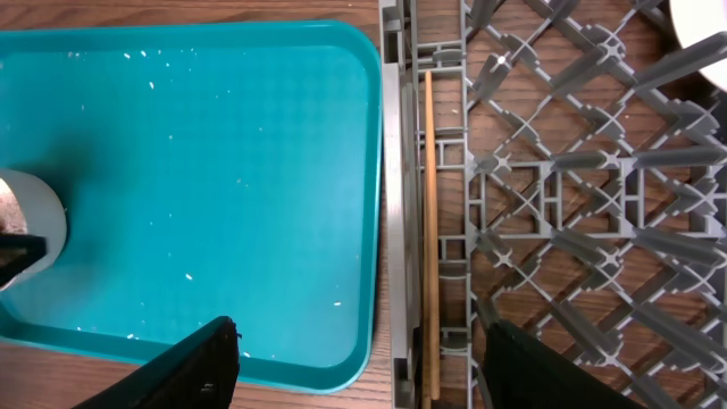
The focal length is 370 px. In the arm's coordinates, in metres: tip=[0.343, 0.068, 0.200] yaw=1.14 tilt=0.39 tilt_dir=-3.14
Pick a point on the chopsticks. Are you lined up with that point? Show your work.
Chopsticks: at (432, 227)
Where the gripper would land: (394, 252)
Error right in the image ≈ 0.021 m
Error up in the image ≈ 0.004 m
Image right, in the arm's axes = (cos(yaw), sin(yaw)) = (cos(1.14), sin(1.14)) = (0.418, 0.909)
Image up, in the arm's axes = (-sin(yaw), cos(yaw)) = (-0.909, 0.418)
Move = error right × image right + error up × image up = 0.021 × (0.418, 0.909) + 0.004 × (-0.909, 0.418) = (0.005, 0.021) m
Target = tip + move = (0.343, 0.068) + (0.005, 0.021) = (0.348, 0.089) m
Length of the move = √(0.005² + 0.021²) = 0.022 m
Lined up (within 0.02 m)? 0.022 ≥ 0.02, so no
